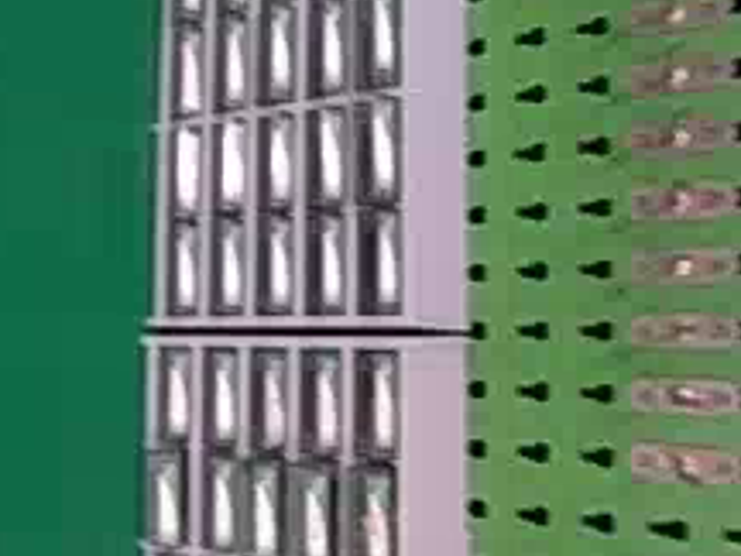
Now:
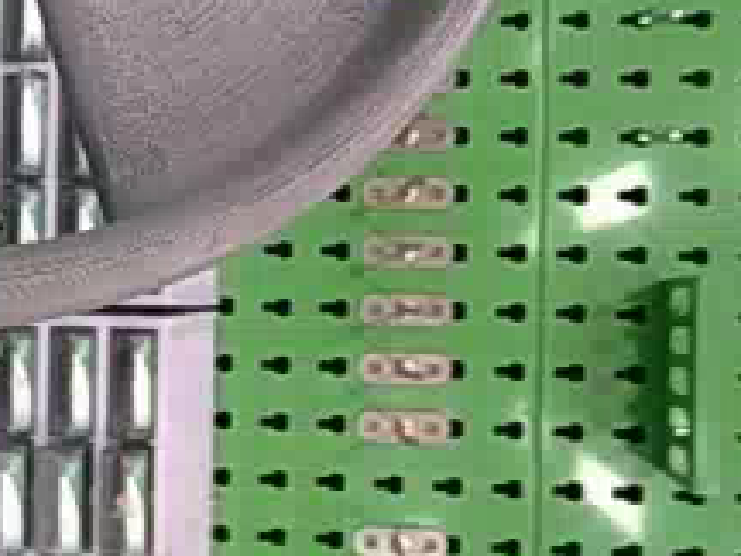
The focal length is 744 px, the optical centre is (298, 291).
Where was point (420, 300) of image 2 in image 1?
[700, 319]
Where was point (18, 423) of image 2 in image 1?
[272, 440]
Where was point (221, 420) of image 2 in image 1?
[474, 449]
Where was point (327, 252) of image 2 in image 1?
[587, 272]
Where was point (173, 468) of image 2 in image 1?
[419, 492]
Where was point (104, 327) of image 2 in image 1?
[349, 348]
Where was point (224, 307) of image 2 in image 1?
[476, 331]
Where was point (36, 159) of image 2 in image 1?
[286, 192]
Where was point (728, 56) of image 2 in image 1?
out of view
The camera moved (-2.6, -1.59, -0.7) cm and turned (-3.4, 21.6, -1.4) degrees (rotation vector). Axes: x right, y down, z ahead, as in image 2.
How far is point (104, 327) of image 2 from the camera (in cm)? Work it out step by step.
Same point in image 1: (349, 348)
Lens distortion: small
With the camera's turn undone = (349, 348) rotated by (3.4, -21.6, 1.4) degrees = (60, 303)
Shift in x = 60 - 104 = -44 px
Pixels from centre = 60 - 298 = -238 px
Depth = (focal length · move right - pixels from centre · move ahead) / shift = (744 · (-2.6) - (-238) · (-0.7)) / (-44) = (-1934.4 - 166.6) / (-44) = -2101 / (-44) = 47.8 cm
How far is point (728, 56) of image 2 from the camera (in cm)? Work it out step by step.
Same point in image 1: out of view, so can't triangulate
Estimated depth ≈ 58.9 cm
